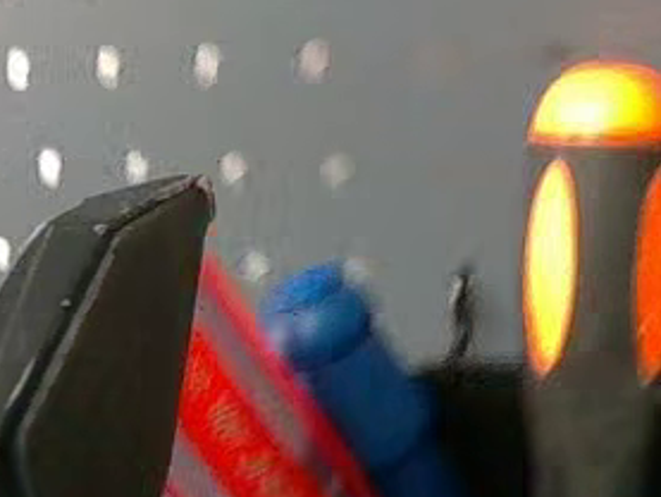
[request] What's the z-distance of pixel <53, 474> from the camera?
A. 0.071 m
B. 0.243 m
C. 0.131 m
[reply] A. 0.071 m
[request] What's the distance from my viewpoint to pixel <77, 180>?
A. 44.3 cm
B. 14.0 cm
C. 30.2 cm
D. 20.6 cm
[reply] D. 20.6 cm
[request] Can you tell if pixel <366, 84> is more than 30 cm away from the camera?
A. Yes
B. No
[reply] B. No
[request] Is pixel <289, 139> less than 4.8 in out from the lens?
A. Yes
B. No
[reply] B. No
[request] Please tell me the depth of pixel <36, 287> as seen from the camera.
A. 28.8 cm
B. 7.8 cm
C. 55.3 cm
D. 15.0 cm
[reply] B. 7.8 cm
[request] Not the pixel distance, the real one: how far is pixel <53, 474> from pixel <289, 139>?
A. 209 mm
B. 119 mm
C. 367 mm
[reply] B. 119 mm
